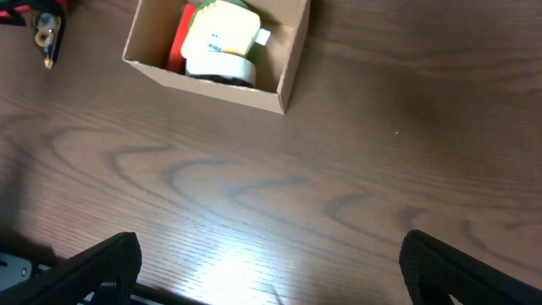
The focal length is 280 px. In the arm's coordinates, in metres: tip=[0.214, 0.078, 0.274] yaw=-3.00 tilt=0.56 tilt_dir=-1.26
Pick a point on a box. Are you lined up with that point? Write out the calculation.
Box: at (283, 13)
Where the gripper would land: (291, 202)
Gap right in the picture ≈ -0.008 m
Gap up in the picture ≈ 0.259 m
Picture right, in the arm's axes = (cos(yaw), sin(yaw)) = (cos(-3.00), sin(-3.00)) = (-0.990, -0.141)
Picture up, in the arm's axes = (-sin(yaw), cos(yaw)) = (0.141, -0.990)
Move = gap right * picture right + gap up * picture up = -0.008 * (-0.990, -0.141) + 0.259 * (0.141, -0.990) = (0.044, -0.255) m
Goal = tip + move = (0.214, 0.078) + (0.044, -0.255) = (0.258, -0.177) m
Length of the move = sqrt(0.044^2 + (-0.255)^2) = 0.259 m
Lined up (within 0.02 m)? 0.259 >= 0.02, so no
